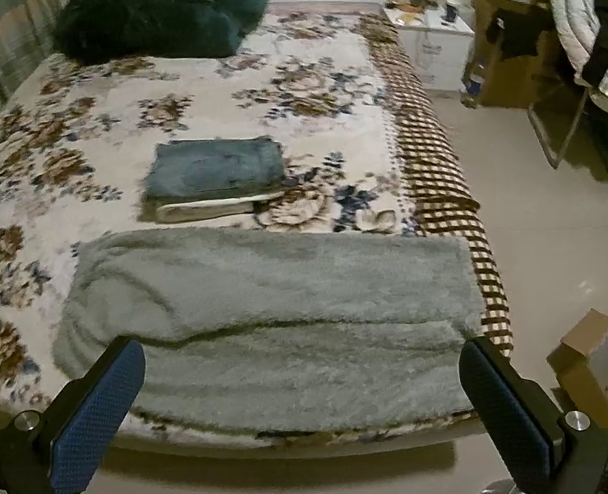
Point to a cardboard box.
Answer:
[603,365]

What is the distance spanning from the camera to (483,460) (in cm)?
91.3

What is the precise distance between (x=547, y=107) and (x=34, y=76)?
276.2 centimetres

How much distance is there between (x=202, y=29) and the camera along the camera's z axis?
3.891 ft

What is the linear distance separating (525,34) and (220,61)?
150.6 cm

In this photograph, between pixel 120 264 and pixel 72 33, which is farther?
pixel 72 33

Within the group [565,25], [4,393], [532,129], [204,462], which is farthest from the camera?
[532,129]

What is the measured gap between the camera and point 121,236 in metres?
0.761

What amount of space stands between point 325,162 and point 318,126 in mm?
143

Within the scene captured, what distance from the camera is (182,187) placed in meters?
0.752

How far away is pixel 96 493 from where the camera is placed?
809mm

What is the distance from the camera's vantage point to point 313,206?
0.832m

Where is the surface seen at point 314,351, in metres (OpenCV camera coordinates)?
(0.017, 0.180, 0.636)

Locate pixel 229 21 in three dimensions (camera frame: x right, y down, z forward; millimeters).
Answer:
(-281, -839, 1212)

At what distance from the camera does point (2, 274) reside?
0.697 meters

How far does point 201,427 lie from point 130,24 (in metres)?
1.357

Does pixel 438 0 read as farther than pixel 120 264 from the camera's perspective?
Yes

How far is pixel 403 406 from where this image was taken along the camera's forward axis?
59.1 centimetres
